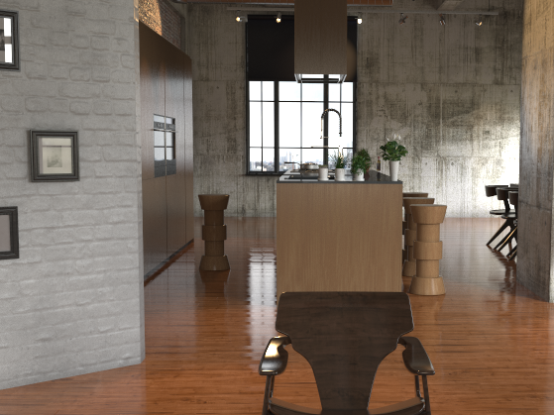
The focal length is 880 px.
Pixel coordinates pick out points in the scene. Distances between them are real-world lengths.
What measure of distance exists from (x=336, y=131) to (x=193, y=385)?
14511mm

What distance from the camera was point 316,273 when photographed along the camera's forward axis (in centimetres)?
871

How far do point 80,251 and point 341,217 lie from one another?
3165 mm

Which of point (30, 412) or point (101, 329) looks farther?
point (101, 329)

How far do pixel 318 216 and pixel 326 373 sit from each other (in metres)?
4.15

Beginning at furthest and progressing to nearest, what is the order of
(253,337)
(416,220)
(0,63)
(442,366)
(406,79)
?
(406,79) > (416,220) > (253,337) > (442,366) > (0,63)

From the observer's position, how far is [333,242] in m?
8.69

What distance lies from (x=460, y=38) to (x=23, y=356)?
1564 cm

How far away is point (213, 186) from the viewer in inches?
793

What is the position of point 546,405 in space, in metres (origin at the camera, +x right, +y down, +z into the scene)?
(1.67, 1.23, 5.28)

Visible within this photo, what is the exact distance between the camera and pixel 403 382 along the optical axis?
5.87 m

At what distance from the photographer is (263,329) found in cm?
770

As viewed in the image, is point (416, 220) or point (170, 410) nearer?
point (170, 410)

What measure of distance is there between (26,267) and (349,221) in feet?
11.8

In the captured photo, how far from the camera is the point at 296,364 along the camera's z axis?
21.0ft

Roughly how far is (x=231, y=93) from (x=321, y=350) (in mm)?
15714

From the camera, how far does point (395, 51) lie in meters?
19.8

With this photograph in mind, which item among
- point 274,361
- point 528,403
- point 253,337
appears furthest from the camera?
point 253,337

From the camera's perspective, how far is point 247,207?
20.1m

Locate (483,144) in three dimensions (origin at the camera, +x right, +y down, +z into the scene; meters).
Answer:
(4.71, -1.46, 19.82)

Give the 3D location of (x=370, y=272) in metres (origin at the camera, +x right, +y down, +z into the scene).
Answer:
(0.93, 0.65, 8.68)

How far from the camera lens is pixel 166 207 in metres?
12.1

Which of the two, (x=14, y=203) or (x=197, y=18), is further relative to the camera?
(x=197, y=18)
